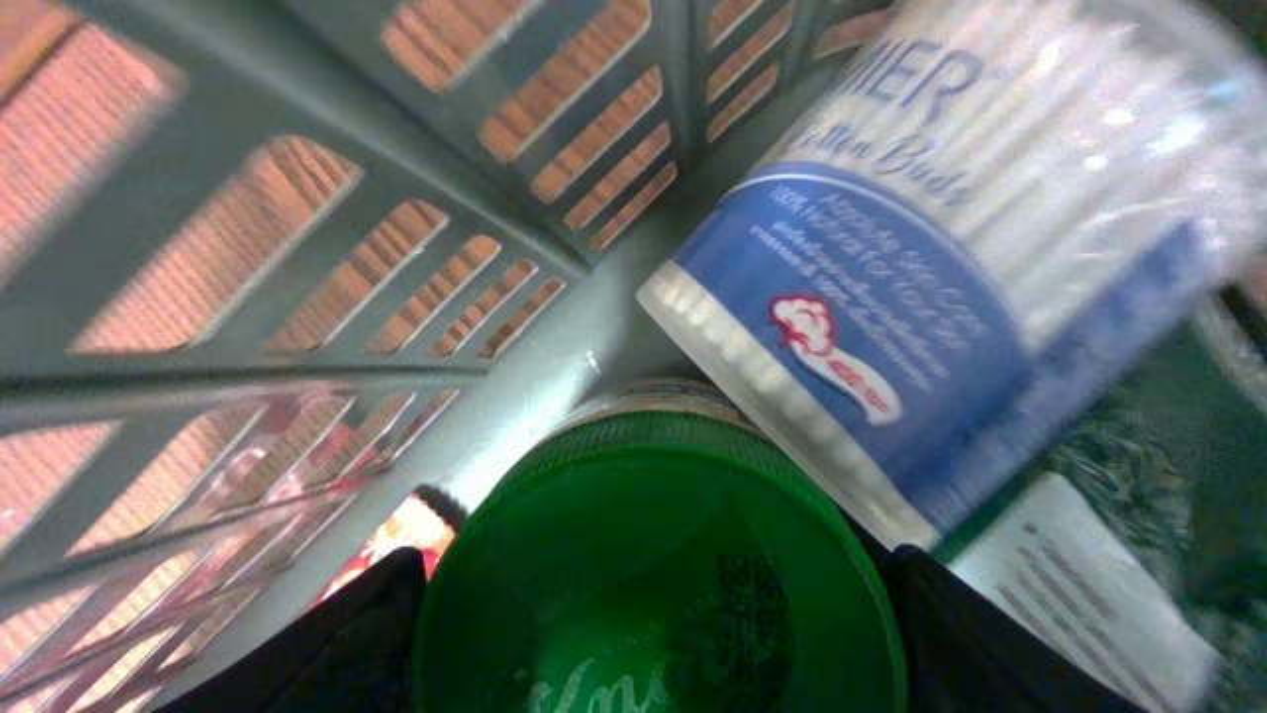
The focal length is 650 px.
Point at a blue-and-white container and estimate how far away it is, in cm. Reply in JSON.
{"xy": [996, 214], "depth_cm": 9.3}
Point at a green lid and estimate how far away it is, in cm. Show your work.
Location: (658, 583)
Edges: (442, 562), (870, 562)
Span in pixels = 870 - 442 = 428 px
Physical span ≈ 5.4 cm
Distance = focal length · physical span / span in pixels = 650 · 5.4 / 428 = 8.2 cm
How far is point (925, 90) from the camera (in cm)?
9.8
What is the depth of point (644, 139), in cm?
11.8
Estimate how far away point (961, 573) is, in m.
0.125
